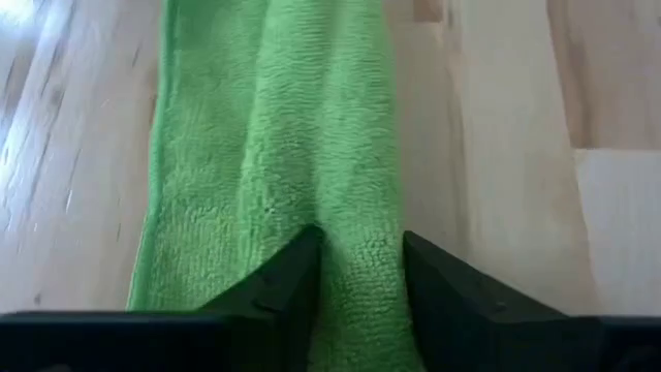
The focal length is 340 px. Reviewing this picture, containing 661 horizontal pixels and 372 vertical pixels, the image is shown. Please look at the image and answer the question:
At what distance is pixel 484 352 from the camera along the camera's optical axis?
0.191 feet

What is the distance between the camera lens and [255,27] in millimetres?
124

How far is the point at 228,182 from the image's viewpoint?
0.359 ft

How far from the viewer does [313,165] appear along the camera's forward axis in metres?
0.109

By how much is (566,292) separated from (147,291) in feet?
0.413

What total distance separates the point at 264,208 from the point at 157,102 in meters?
0.055

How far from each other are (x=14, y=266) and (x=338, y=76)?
4.71 inches

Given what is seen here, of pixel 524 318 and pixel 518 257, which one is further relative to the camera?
pixel 518 257

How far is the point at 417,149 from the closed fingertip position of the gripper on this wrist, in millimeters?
37

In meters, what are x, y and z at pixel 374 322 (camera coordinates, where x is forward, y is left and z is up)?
(0.093, -0.011, -0.038)

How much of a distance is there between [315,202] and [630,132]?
0.107 meters

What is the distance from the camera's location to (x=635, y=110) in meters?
0.112

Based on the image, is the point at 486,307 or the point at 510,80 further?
the point at 510,80

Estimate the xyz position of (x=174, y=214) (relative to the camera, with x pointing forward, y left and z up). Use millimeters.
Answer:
(107, 51, -8)

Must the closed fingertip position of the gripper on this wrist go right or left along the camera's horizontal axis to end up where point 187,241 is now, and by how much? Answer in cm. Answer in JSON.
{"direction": "left", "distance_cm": 5.6}

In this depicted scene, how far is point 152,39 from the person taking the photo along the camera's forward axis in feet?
0.400

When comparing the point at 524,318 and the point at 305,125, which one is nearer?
the point at 524,318

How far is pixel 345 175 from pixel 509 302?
2.27 inches

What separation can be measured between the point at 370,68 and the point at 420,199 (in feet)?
0.156

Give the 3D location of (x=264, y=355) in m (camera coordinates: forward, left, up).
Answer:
(0.047, 0.010, -0.023)

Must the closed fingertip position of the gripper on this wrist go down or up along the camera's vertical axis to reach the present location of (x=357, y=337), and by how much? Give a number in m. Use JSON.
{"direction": "down", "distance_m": 0.023}

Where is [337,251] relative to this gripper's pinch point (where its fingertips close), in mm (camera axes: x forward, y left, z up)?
(-9, 9, 0)

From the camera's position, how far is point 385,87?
11.2 cm

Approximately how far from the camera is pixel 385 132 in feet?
0.351

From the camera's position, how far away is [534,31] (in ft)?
0.392
